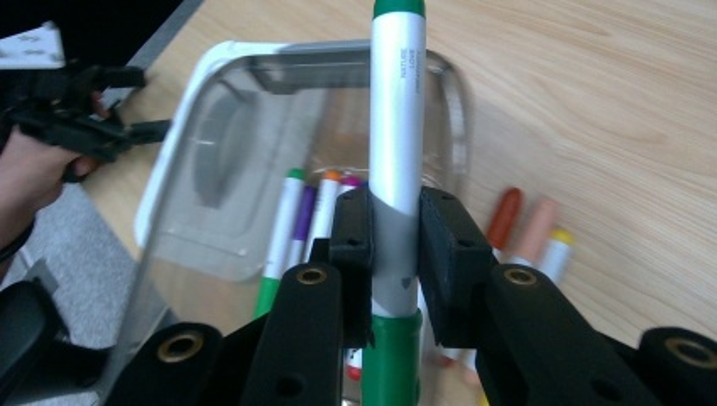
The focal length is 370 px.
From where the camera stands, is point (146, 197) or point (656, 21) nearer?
point (656, 21)

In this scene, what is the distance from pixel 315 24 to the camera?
1.256ft

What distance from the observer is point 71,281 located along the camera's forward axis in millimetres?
1235

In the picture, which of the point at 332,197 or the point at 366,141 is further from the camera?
the point at 366,141

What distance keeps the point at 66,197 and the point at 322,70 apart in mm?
1565

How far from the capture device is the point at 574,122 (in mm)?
275

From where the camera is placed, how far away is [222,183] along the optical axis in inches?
13.85

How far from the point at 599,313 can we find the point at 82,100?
494 mm

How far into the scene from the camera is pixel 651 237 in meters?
0.24

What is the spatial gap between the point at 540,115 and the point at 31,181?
1.574 feet

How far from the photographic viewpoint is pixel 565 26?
0.30 metres

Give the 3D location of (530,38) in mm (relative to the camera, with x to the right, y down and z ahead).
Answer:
(144, -137, 305)

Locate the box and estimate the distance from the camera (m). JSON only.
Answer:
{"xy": [296, 93], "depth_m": 0.238}

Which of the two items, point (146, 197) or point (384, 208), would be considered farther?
point (146, 197)

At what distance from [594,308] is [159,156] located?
0.41 metres

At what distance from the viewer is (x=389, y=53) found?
0.09m

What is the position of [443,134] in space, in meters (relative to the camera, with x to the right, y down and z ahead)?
(0.040, -0.032, 0.172)

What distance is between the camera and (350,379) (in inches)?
10.60
